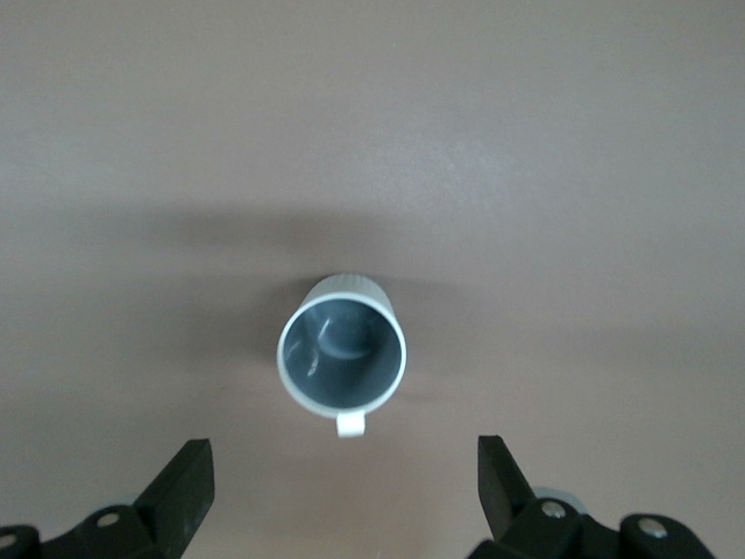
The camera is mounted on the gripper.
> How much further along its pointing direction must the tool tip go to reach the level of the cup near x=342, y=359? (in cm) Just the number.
21.1
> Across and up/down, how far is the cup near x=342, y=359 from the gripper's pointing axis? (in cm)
left by 1.4 and down by 3.0
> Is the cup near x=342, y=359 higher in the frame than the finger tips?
yes
